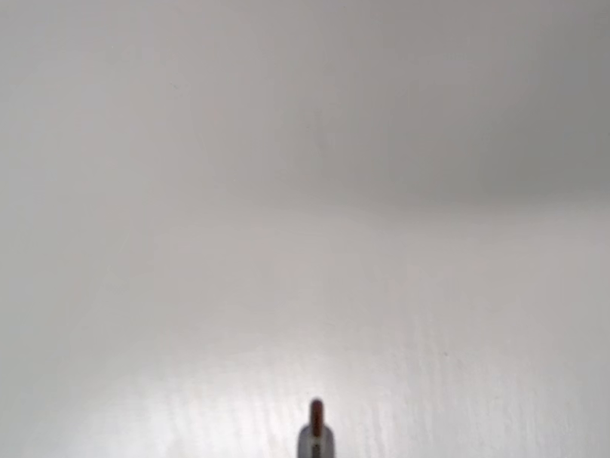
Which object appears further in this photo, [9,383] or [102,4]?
[9,383]

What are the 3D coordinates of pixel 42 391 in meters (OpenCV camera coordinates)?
(-0.098, 0.056, 0.193)

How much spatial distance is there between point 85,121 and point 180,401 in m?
0.10

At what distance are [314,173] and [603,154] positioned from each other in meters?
0.09

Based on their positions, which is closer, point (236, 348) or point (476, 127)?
point (476, 127)

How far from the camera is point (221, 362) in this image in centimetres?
18.0

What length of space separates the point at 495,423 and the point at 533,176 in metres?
0.08

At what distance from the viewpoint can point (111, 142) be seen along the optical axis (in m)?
0.17

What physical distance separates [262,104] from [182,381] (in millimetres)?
95

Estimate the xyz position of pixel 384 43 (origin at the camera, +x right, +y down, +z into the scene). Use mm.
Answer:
(25, -53, 154)

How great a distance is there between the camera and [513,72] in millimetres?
150

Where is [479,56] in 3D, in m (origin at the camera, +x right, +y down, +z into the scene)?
(0.052, -0.048, 0.150)

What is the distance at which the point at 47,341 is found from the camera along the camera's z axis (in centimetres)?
19.0

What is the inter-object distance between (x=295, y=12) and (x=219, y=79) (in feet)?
0.10

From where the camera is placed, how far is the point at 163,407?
0.19m

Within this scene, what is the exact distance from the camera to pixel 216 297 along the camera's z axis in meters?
0.18

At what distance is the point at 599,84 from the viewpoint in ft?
0.48

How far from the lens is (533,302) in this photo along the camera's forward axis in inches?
6.25

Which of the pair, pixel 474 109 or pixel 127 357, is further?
pixel 127 357

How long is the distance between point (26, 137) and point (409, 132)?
0.13m

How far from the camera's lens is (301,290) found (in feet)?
0.56
